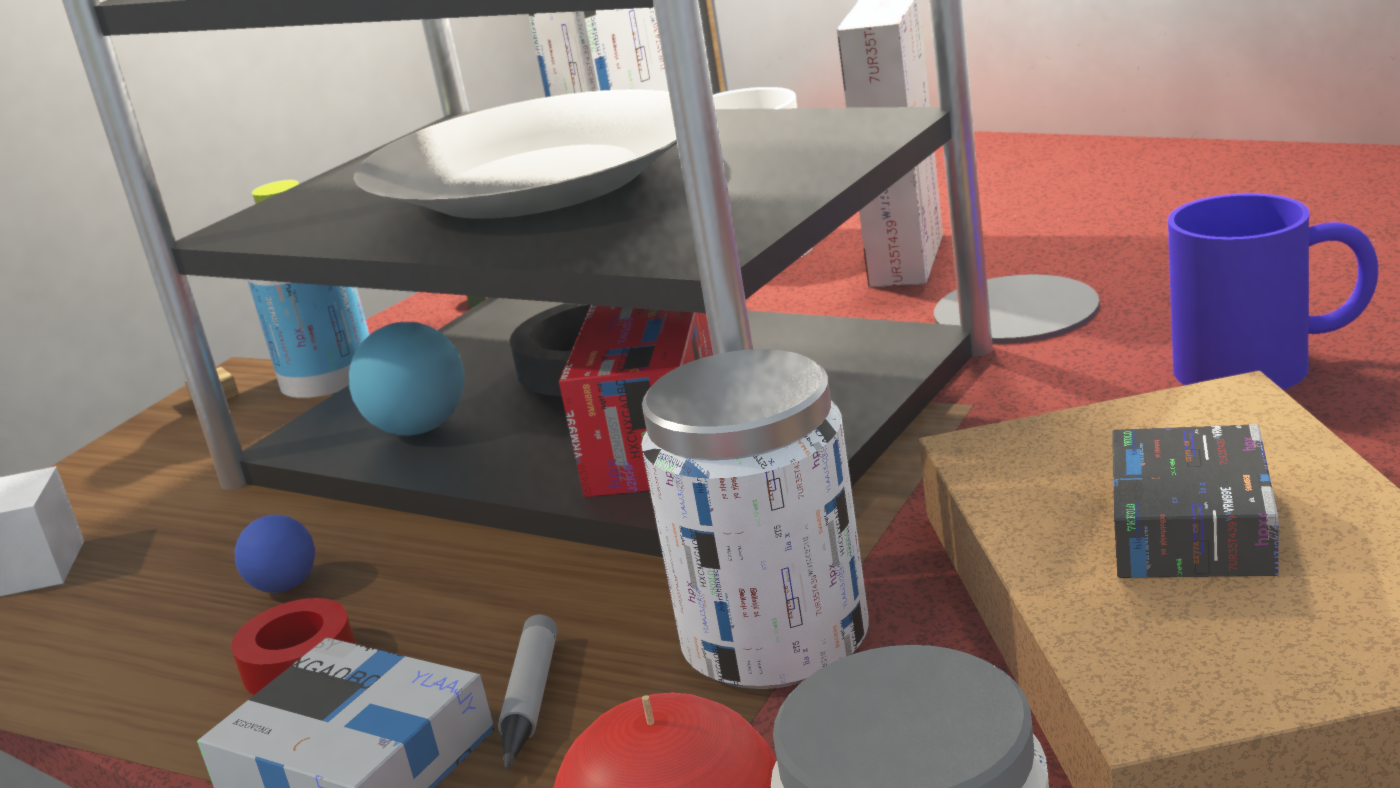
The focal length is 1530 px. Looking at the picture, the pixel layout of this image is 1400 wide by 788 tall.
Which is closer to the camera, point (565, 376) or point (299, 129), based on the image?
point (565, 376)

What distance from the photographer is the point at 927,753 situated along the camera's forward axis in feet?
1.362

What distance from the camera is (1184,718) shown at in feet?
1.694

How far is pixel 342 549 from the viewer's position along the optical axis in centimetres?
82.0

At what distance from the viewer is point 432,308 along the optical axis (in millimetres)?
1149

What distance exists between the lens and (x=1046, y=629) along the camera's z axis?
575 mm

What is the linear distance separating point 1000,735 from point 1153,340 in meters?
0.527

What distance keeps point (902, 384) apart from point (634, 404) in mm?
172

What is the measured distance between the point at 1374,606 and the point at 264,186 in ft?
2.393

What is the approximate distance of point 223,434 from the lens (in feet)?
2.947

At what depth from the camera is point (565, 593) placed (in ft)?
2.432

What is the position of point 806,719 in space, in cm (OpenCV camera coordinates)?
(3.0, 9.3, 43.7)

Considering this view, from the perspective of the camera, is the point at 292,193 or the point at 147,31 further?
the point at 292,193

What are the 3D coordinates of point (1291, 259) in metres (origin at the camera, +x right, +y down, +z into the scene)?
(0.304, -0.069, 0.786)

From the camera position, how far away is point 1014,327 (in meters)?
0.934

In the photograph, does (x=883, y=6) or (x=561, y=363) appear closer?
(x=561, y=363)

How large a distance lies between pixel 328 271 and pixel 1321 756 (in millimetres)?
524
